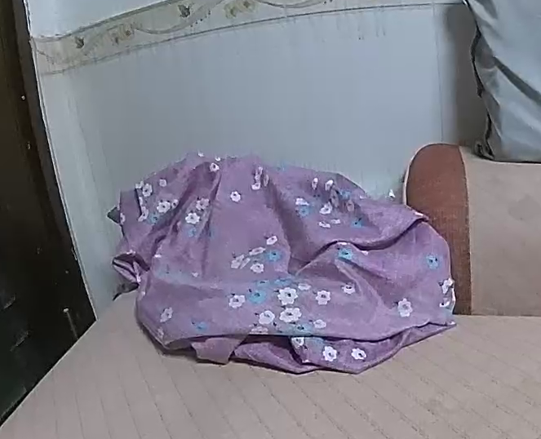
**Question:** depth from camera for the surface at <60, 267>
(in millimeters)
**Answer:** I'd say 1209 millimeters.

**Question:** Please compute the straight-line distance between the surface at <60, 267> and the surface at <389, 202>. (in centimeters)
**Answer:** roughly 85.1 centimeters

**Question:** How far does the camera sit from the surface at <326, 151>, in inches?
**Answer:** Around 42.1 inches.

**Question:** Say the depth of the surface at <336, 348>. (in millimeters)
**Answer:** 636 millimeters, roughly.

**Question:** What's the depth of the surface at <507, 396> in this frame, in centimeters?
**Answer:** Around 52.6 centimeters.

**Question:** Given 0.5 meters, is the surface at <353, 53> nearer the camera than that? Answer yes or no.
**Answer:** No

